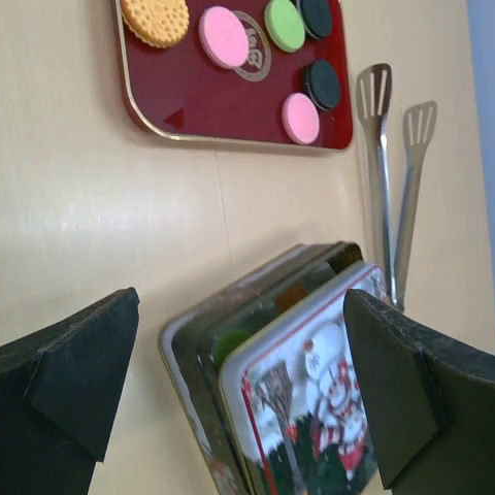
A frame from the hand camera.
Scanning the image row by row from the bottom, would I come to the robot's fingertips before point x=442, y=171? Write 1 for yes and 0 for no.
1.
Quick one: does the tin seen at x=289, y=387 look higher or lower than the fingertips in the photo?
Lower.
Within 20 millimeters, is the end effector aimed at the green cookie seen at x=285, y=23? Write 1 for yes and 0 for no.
0
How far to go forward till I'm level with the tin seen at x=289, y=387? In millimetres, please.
11 millimeters.
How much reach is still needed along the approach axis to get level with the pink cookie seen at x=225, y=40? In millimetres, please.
232 millimeters.
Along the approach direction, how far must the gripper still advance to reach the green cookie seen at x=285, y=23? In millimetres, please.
289 millimeters.
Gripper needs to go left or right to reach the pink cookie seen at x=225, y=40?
Left.
